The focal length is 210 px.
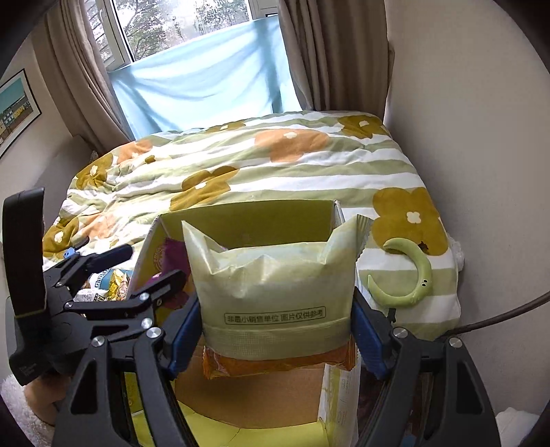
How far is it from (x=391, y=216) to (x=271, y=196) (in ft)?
1.203

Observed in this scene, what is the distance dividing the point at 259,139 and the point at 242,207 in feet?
2.104

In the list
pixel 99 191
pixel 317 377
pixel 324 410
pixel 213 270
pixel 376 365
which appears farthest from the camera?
pixel 99 191

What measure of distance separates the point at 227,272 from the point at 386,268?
492mm

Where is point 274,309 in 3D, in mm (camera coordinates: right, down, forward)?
(-1, 31, 84)

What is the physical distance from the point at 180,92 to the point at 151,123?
0.351m

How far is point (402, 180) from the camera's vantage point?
1.972ft

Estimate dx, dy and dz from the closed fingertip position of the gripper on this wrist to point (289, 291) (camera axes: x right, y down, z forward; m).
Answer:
(0.005, -0.013, -0.044)

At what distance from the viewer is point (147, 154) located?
934mm

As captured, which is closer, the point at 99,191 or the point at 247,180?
the point at 247,180

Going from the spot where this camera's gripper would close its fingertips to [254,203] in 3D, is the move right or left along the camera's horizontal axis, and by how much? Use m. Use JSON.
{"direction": "left", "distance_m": 0.027}

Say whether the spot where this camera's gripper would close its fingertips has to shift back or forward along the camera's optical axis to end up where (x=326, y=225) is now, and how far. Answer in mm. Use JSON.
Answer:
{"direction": "forward", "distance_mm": 121}

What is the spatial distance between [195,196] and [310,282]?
2.298 ft

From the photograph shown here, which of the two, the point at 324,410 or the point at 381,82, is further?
the point at 381,82

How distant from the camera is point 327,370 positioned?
0.728 feet

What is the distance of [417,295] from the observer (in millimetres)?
397

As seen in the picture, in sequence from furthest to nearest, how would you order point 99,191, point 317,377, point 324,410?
1. point 99,191
2. point 317,377
3. point 324,410

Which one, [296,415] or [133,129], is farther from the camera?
[133,129]

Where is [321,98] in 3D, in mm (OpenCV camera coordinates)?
(258, -774, 1006)

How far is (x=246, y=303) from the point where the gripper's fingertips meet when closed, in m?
0.048

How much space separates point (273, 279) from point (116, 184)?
4.096 feet

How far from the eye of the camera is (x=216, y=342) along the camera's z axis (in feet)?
0.281

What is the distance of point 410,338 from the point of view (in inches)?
2.48

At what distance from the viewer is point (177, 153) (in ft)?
2.876

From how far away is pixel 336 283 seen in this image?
8.7 cm

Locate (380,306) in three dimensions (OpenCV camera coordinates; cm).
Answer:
(24.1, 16.6, 42.6)

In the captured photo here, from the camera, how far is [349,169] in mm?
664
